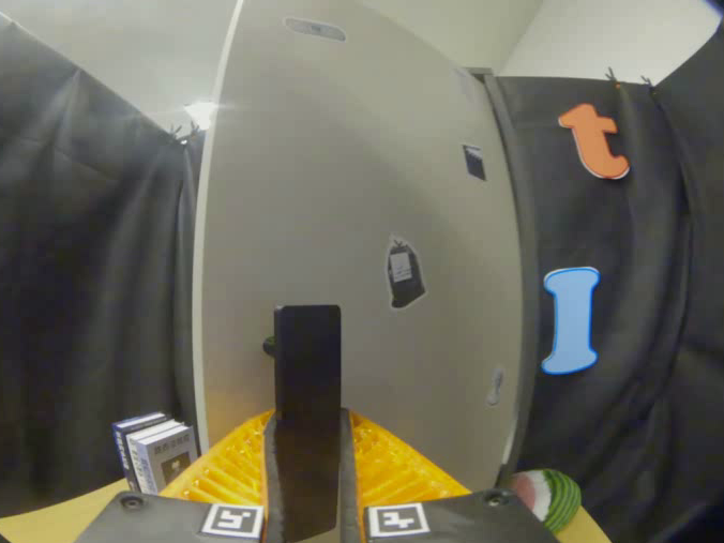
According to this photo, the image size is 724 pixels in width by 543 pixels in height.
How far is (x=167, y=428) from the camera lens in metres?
0.609

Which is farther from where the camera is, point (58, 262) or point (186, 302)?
point (186, 302)

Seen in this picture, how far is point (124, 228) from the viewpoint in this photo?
0.867 meters

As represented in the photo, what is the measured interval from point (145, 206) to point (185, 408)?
787mm

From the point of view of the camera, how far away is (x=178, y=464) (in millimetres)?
583

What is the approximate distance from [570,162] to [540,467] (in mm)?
995

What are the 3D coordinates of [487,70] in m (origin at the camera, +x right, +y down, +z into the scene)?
(0.201, -0.345, 0.425)

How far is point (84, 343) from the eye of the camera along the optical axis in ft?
2.232

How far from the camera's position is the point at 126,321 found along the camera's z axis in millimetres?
840

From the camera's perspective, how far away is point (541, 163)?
2.779ft

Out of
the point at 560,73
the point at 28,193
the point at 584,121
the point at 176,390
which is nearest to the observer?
the point at 28,193

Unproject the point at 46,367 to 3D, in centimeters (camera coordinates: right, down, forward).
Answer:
(-73.8, 27.0, 55.0)

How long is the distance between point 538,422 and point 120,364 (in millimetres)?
1183

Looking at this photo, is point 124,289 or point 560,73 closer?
point 124,289

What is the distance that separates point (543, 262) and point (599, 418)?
54.5cm

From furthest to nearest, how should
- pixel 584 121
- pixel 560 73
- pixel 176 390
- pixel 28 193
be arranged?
pixel 560 73
pixel 176 390
pixel 584 121
pixel 28 193

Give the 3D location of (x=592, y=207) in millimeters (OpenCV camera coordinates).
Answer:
(636, -196, 795)

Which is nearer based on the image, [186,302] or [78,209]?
[78,209]

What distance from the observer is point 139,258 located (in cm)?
92.0

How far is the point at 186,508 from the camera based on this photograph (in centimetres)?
6.0

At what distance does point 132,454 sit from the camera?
0.516 metres

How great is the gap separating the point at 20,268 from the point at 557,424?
1448mm

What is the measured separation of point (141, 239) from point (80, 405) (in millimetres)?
609
